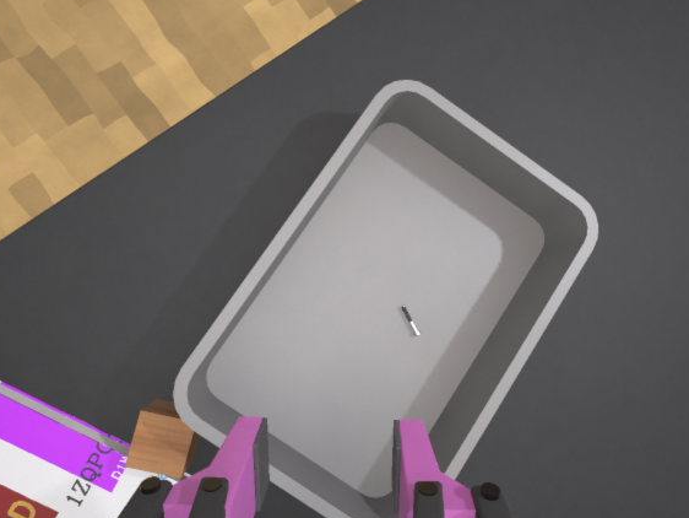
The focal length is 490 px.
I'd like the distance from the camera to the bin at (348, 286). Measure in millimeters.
It's about 307 mm away.
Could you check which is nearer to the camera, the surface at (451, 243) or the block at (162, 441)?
The block at (162, 441) is nearer the lens.
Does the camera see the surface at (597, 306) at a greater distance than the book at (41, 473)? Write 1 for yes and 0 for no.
1
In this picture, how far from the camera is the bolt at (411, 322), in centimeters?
30.5 cm.
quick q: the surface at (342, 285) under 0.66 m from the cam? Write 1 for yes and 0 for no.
1
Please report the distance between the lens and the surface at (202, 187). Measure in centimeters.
The camera is 30.7 cm from the surface at (202, 187).
